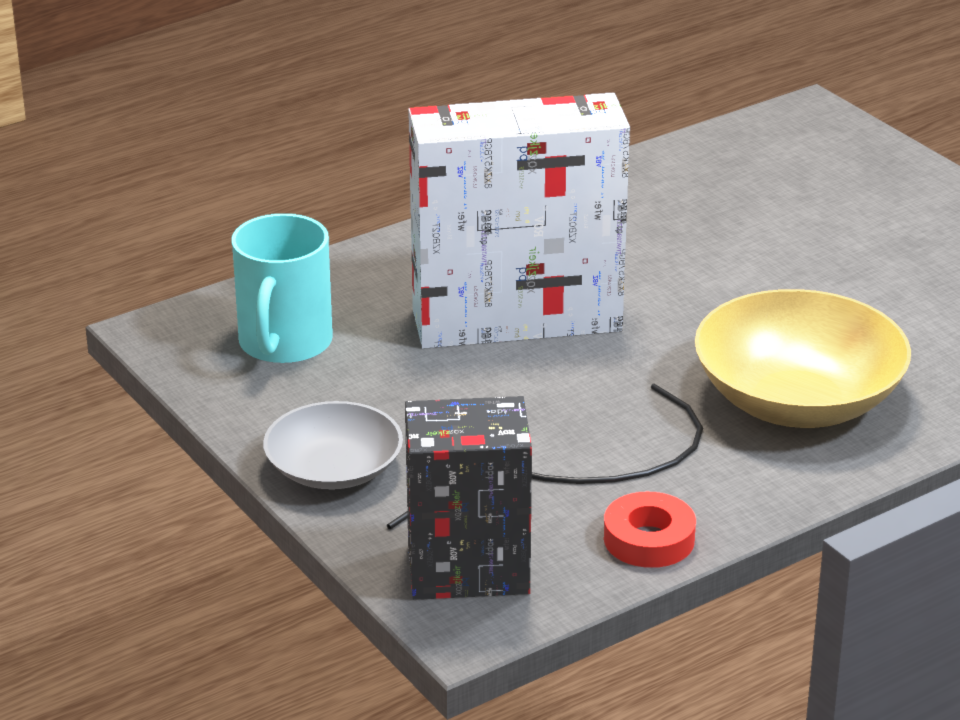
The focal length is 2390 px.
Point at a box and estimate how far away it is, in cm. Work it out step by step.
Location: (518, 219)
Edges: (512, 101), (530, 338)
Span in pixels = √((530 - 512)² + (338 - 101)²) = 238 px
True span ≈ 20.1 cm
Depth = focal length · true span / span in pixels = 2390 · 20.1 / 238 = 201.8 cm
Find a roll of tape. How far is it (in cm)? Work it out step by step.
Location: (649, 543)
Edges: (604, 530), (694, 530)
Span in pixels = 694 - 604 = 90 px
True span ≈ 6.6 cm
Depth = focal length · true span / span in pixels = 2390 · 6.6 / 90 = 175.3 cm
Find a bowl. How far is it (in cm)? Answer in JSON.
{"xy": [333, 444], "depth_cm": 186.2}
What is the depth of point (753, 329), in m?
1.958
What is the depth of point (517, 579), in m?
1.705
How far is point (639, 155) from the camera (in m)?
2.263
